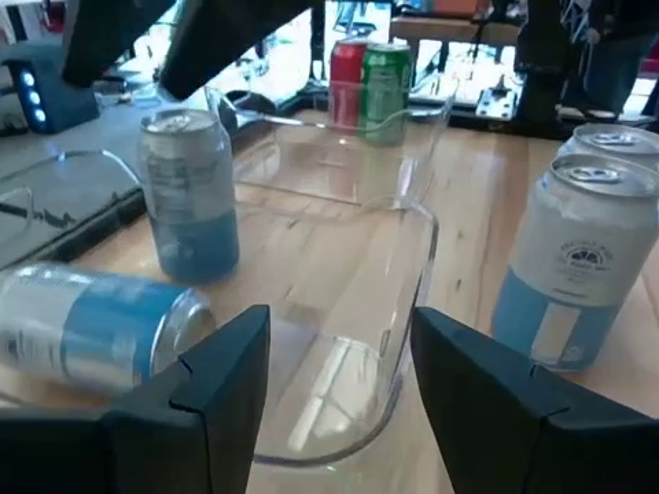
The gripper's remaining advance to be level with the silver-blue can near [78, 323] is 9.9 centimetres.
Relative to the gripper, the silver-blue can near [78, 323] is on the left.
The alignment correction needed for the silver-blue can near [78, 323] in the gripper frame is 12.2 centimetres left and 5.4 centimetres down.
